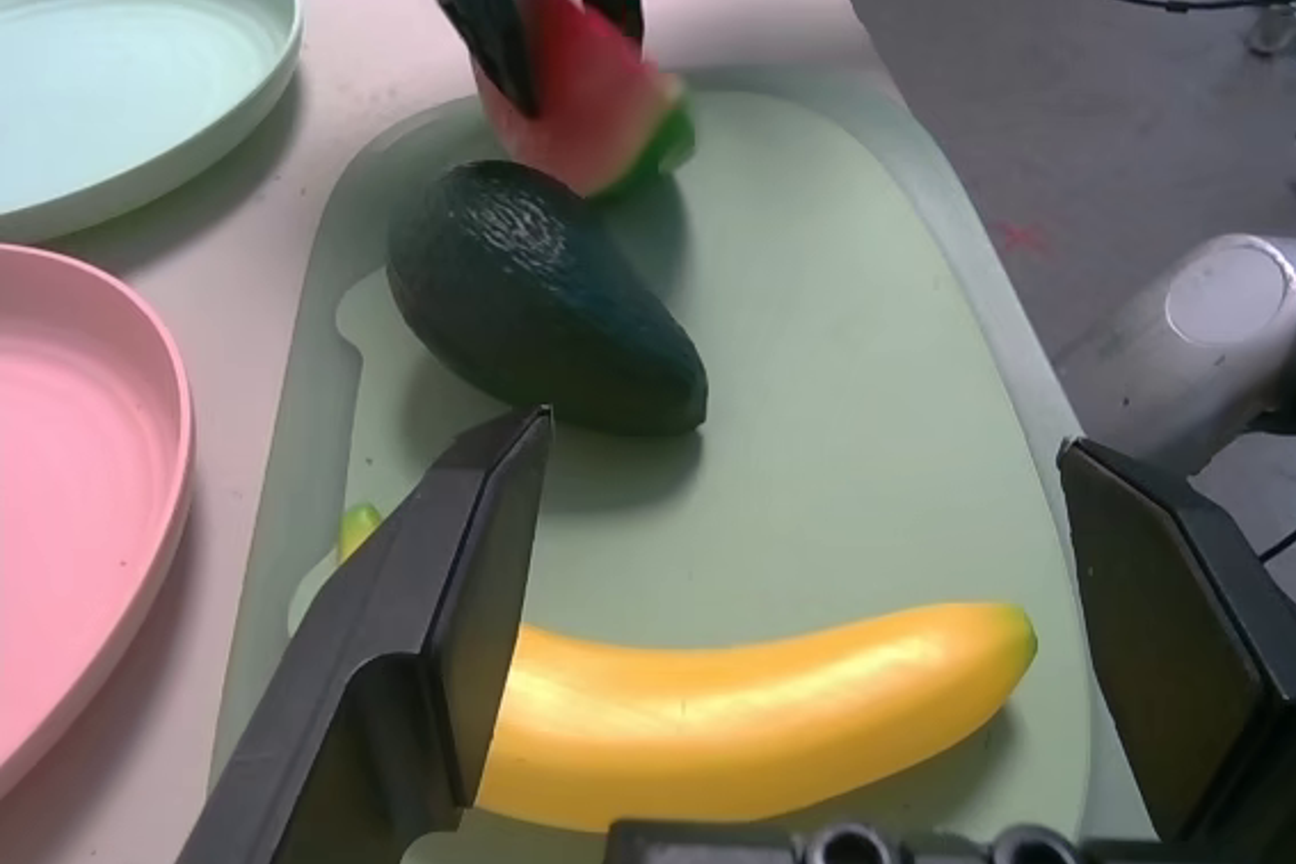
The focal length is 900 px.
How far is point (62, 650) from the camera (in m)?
0.21
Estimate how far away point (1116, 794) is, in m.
0.18
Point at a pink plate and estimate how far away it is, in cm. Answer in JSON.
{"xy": [94, 385], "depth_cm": 25.6}
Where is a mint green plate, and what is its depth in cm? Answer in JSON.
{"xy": [149, 37], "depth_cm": 37.0}
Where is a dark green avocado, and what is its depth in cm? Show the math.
Position in the image: (510, 277)
Edges: (435, 181), (625, 433)
Apparent span = sqrt((625 - 435)^2 + (433 - 181)^2) = 316 px
True span: about 8.1 cm
Depth = focal length * true span / apparent span = 900 * 8.1 / 316 = 23.1 cm
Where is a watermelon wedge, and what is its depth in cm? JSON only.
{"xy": [611, 129], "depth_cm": 28.3}
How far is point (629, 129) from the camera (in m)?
0.28
